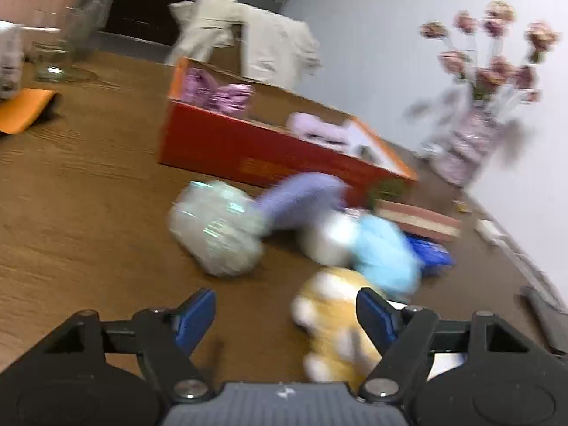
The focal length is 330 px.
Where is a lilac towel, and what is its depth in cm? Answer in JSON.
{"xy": [302, 197], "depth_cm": 27.1}
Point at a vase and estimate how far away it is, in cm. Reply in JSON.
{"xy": [472, 139], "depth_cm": 80.0}
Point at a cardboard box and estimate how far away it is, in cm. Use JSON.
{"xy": [253, 149], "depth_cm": 33.1}
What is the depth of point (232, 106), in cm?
45.5
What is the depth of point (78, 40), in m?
0.366
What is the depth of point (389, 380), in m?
0.062
